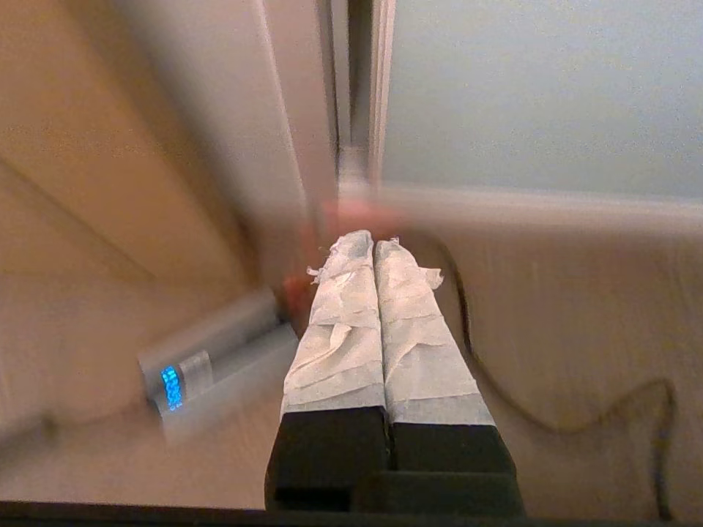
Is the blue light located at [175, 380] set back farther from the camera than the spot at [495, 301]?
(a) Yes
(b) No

b

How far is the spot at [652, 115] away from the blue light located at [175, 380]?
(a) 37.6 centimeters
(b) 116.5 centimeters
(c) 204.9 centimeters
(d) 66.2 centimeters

d

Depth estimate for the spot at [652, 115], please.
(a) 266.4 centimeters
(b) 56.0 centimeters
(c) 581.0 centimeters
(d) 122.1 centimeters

b

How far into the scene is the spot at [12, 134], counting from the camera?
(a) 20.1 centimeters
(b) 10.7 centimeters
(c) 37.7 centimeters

c

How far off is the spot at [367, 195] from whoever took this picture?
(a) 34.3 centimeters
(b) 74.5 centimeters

b

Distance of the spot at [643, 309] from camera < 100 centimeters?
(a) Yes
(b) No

a

